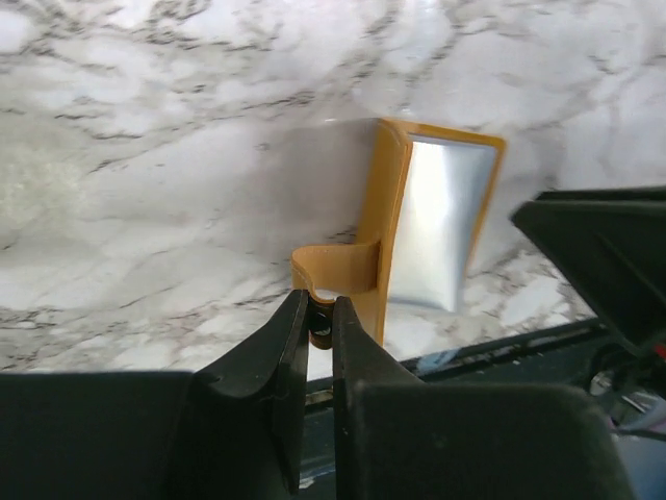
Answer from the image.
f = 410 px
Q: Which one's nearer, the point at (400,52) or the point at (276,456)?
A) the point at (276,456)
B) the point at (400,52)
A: A)
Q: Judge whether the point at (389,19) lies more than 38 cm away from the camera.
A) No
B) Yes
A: A)
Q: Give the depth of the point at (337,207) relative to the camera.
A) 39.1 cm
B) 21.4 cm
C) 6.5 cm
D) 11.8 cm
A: B)
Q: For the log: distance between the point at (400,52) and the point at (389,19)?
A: 1.5 cm
